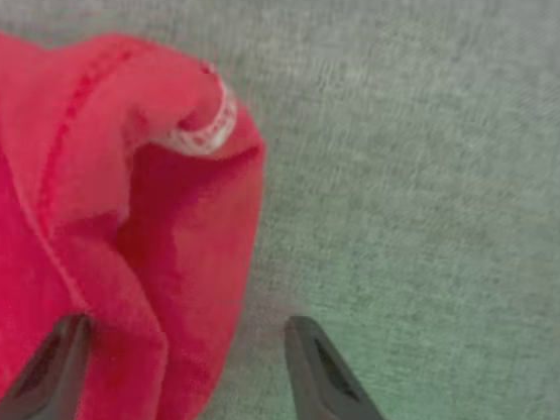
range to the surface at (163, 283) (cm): 9.9
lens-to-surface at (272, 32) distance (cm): 11.2
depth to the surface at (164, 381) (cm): 10.0
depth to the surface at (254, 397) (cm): 10.6
